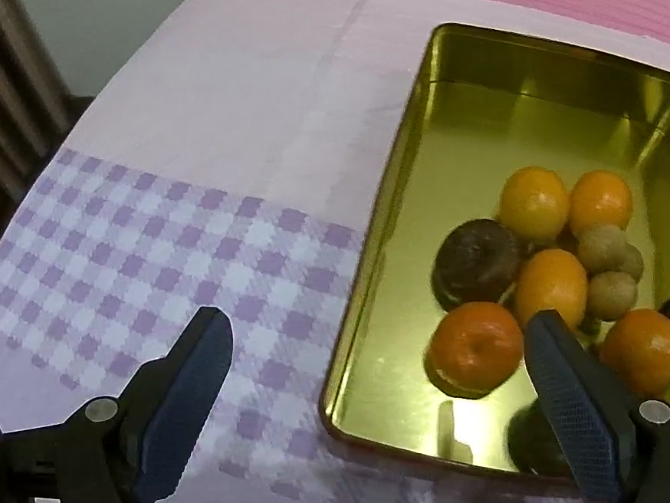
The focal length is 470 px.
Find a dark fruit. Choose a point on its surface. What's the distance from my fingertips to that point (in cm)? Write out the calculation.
Where the fingertips would meet: at (375, 311), depth ≈ 13.1 cm
Dark fruit: at (478, 258), depth ≈ 20.4 cm
Ahead = object depth - fingertip depth = 20.4 - 13.1 = 7.3 cm
Right of the fingertips ≈ 4.6 cm
Down from the fingertips ≈ -0.4 cm
Total distance = sqrt(ahead^2 + right^2 + down^2) = sqrt(7.3^2 + 4.6^2 + (-0.4)^2) = 8.6 cm
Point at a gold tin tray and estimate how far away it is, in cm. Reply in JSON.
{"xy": [495, 103], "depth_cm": 29.5}
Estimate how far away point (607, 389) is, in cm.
7.8
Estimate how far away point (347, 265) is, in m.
0.233
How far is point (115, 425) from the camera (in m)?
0.066
